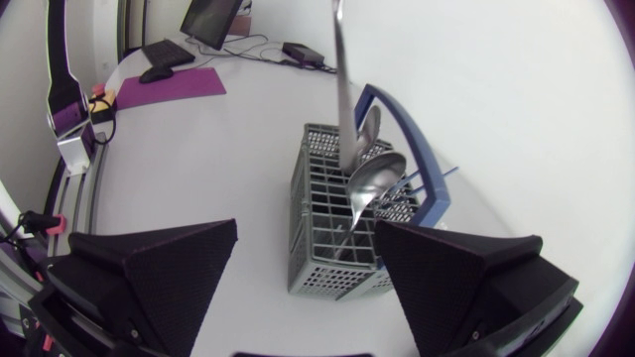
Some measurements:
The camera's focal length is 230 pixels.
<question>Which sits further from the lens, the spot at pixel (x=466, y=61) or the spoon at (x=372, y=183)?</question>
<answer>spot at pixel (x=466, y=61)</answer>
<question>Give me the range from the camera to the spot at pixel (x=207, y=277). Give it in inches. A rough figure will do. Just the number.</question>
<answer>3</answer>
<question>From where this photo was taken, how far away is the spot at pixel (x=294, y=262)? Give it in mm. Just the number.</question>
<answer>240</answer>
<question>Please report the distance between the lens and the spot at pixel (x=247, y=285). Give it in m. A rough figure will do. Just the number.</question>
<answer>0.25</answer>
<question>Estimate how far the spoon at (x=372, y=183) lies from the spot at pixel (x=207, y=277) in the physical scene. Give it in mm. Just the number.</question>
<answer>156</answer>
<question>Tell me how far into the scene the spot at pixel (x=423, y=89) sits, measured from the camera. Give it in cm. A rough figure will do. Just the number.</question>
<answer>67</answer>
